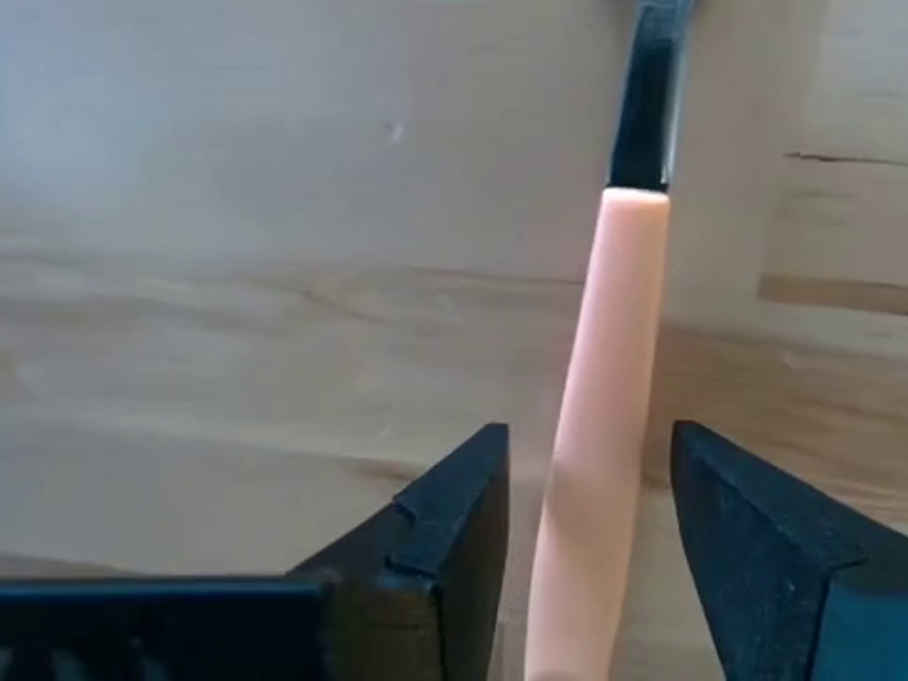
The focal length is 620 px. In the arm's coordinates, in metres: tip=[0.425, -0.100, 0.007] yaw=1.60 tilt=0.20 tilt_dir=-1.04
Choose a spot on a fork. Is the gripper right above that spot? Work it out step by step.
Fork: at (608, 341)
Where the gripper would land: (600, 432)
Offset right in the image ≈ 0.001 m
Offset up in the image ≈ 0.018 m
Image right, in the arm's axes = (cos(yaw), sin(yaw)) = (cos(1.60), sin(1.60)) = (-0.029, 1.000)
Image up, in the arm's axes = (-sin(yaw), cos(yaw)) = (-1.000, -0.029)
Move = offset right * image right + offset up * image up = 0.001 * (-0.029, 1.000) + 0.018 * (-1.000, -0.029) = (-0.018, 0.000) m
Goal = tip + move = (0.425, -0.100) + (-0.018, 0.000) = (0.407, -0.100) m
Distance to move = sqrt((-0.018)^2 + 0.000^2) = 0.018 m
Lined up (within 0.02 m)? 0.018 < 0.02, so yes
